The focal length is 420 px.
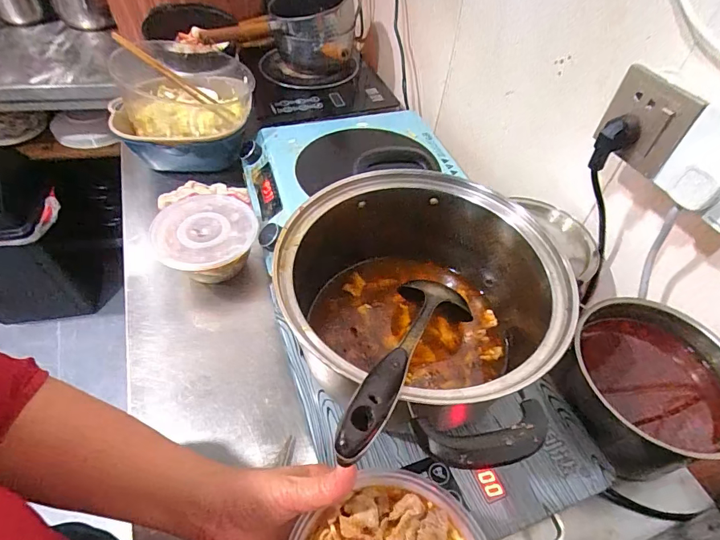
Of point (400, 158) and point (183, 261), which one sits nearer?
point (400, 158)

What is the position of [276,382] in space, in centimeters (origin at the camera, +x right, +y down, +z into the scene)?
(-10.9, 14.7, 54.5)

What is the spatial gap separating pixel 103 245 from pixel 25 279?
0.284 m

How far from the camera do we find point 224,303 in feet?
2.097

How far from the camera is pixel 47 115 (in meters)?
1.295

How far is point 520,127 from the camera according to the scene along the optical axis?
0.695 m

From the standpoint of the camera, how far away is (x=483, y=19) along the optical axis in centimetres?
70.7

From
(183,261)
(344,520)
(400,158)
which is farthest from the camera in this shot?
(183,261)

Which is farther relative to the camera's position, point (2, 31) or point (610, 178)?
point (2, 31)

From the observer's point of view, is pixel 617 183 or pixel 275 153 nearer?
pixel 617 183

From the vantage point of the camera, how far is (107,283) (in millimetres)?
1560

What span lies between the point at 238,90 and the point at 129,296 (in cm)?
52.9

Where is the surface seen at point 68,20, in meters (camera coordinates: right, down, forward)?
(-1.000, -0.855, 1.431)

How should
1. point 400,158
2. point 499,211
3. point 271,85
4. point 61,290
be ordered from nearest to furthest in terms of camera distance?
point 499,211 < point 400,158 < point 271,85 < point 61,290

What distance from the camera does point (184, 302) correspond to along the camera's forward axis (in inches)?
24.87

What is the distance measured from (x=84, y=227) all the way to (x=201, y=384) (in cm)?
124.6

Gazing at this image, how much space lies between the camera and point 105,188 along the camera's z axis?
4.551 feet

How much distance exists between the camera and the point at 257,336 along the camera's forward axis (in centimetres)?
60.2

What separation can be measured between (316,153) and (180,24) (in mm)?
623

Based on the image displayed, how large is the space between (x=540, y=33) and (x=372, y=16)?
21.64 inches

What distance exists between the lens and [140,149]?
31.96 inches

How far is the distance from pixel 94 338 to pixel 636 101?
5.909ft

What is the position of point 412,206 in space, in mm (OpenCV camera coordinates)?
(65, -79, 518)
